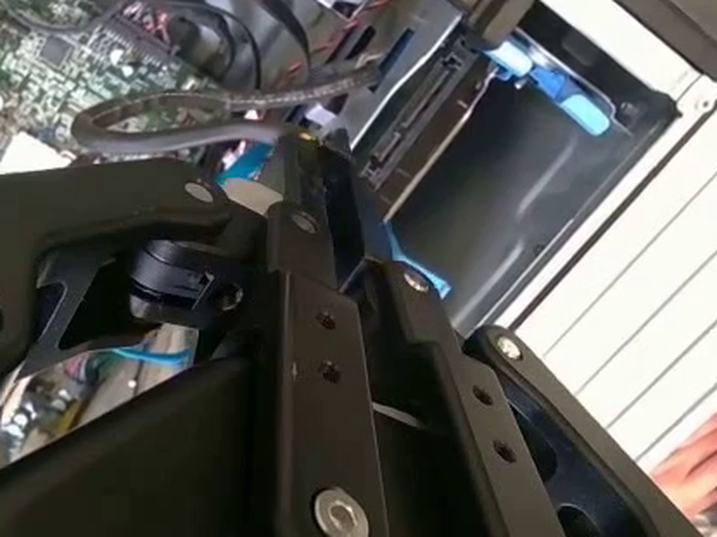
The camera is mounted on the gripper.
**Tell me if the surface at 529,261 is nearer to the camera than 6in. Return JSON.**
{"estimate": false}

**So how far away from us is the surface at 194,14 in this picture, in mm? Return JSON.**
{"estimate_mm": 298}

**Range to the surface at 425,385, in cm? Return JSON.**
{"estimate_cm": 10}

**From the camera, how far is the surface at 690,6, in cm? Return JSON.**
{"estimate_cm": 18}

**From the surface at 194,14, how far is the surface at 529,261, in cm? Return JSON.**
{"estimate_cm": 19}

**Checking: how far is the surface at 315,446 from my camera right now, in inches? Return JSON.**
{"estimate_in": 3}

